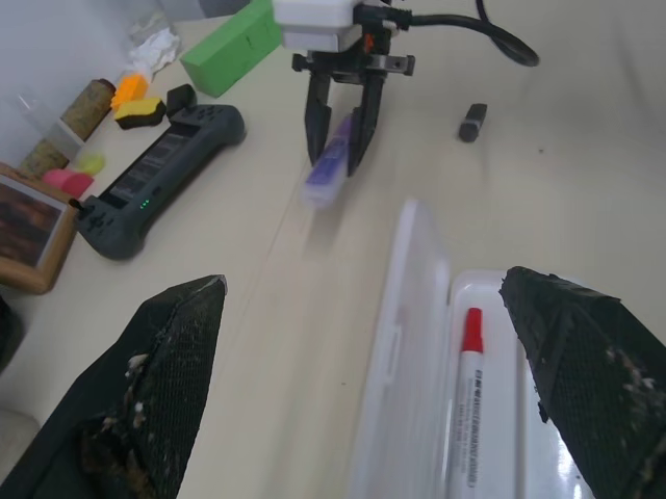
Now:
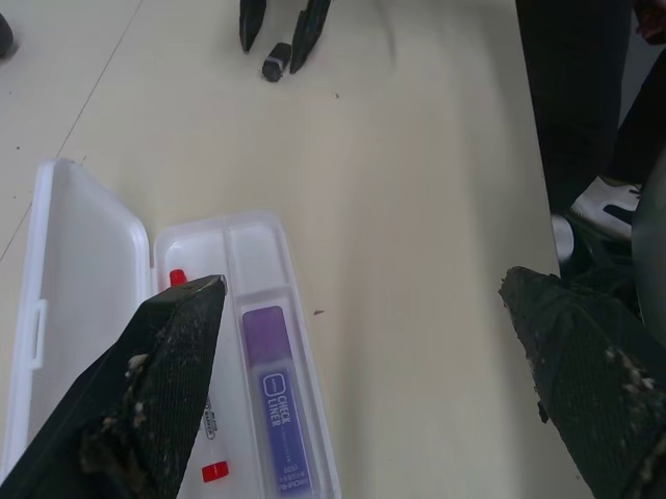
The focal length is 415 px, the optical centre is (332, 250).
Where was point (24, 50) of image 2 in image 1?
[250, 136]
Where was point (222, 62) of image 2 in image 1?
[417, 128]
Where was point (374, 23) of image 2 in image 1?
[574, 70]
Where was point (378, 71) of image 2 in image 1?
[586, 120]
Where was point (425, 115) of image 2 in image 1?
[652, 165]
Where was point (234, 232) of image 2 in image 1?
[449, 297]
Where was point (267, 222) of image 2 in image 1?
[483, 288]
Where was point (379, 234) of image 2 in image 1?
hidden
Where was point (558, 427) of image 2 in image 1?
on the gripper
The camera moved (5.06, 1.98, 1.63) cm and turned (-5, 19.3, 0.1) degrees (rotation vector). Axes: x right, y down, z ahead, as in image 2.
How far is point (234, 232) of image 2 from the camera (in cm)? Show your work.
Same point in image 1: (449, 297)
Lens distortion: small
Corrected for the turn = (449, 297) rotated by (5, -19.3, -0.1) degrees = (306, 259)
Shift in x = 306 - 234 = 72 px
Pixels from centre = 306 - 332 = -26 px
Depth = (focal length * move right - pixels from centre * move ahead) / shift = (415 * 5.06 - (-26) * 1.63) / 72 = (2099.9 - (-42.38)) / 72 = 2142.28 / 72 = 29.8 cm
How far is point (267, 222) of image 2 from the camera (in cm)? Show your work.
Same point in image 1: (483, 288)
Lens distortion: small
Corrected for the turn = (483, 288) rotated by (5, -19.3, -0.1) degrees = (337, 250)
Shift in x = 337 - 267 = 70 px
Pixels from centre = 337 - 332 = 5 px
Depth = (focal length * move right - pixels from centre * move ahead) / shift = (415 * 5.06 - 5 * 1.63) / 70 = (2099.9 - 8.15) / 70 = 2091.75 / 70 = 29.9 cm
